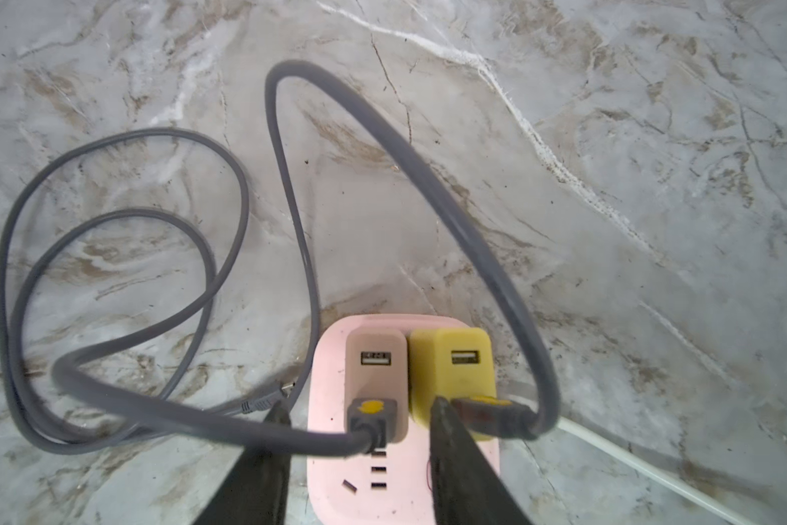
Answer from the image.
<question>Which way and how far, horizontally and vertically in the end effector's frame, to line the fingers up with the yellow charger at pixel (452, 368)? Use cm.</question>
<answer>right 4cm, down 2cm</answer>
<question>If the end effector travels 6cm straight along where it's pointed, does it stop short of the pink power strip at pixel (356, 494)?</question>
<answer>no</answer>
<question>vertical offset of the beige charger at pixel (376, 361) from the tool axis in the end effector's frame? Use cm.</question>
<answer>down 2cm</answer>
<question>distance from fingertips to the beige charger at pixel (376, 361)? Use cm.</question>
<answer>4cm</answer>
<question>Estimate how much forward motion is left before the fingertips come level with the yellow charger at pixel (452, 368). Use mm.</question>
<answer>35mm</answer>
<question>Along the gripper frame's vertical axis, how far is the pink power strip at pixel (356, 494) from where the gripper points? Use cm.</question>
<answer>down 9cm</answer>
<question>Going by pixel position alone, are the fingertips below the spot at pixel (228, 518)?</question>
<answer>no</answer>
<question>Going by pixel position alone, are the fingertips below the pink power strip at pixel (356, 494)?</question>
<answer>no</answer>
